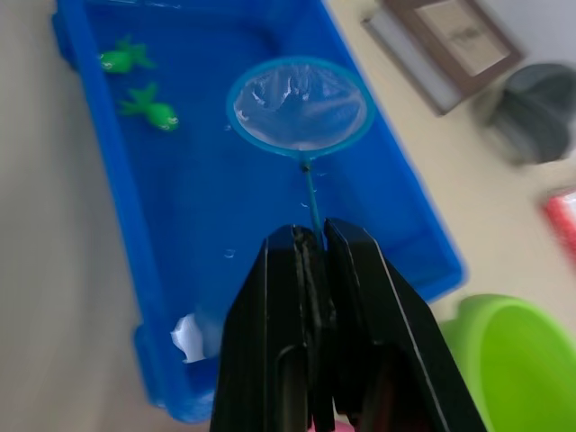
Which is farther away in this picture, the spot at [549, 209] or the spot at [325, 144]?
spot at [549, 209]
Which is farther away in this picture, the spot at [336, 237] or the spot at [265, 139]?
spot at [265, 139]
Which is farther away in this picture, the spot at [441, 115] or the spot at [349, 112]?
spot at [441, 115]
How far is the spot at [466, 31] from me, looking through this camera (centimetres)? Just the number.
49.8
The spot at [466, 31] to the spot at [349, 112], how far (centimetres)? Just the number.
44.2
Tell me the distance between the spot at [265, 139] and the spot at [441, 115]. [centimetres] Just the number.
36.5
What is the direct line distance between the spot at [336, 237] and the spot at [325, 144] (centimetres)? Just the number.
10.3
